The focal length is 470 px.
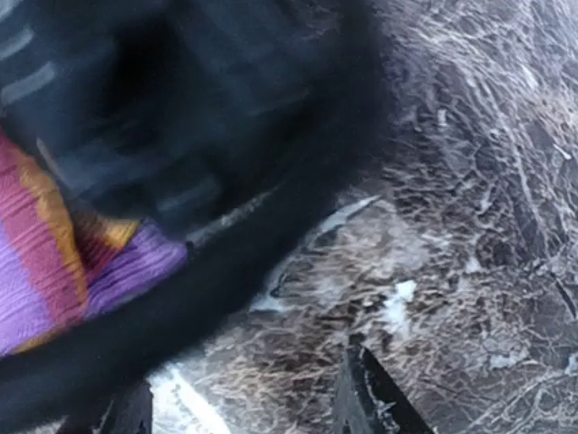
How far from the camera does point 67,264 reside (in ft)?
0.362

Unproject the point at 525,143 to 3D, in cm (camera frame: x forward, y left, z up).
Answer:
(15.0, -8.4, 2.5)

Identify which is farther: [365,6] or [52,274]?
[365,6]

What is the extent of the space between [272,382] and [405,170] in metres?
0.081

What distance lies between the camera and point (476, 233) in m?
0.149

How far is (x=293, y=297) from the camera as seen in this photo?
146 millimetres

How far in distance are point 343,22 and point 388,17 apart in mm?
16

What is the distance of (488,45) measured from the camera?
150 mm

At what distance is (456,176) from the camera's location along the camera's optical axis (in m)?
0.149

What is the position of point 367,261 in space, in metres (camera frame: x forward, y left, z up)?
(0.147, -0.025, -0.014)

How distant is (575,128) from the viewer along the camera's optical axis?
151 millimetres

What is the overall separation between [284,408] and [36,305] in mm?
86

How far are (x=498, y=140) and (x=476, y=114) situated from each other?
0.012 meters

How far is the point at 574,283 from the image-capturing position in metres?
0.151

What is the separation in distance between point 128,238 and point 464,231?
0.352 ft

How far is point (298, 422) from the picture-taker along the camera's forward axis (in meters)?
0.146

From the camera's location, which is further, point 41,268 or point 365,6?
point 365,6

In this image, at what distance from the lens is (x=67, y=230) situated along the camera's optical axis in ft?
0.376

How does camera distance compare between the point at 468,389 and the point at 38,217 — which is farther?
the point at 468,389

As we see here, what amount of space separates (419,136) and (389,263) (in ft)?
0.138

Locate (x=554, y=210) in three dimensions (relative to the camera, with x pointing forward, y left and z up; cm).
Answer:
(15.1, -9.6, 0.1)
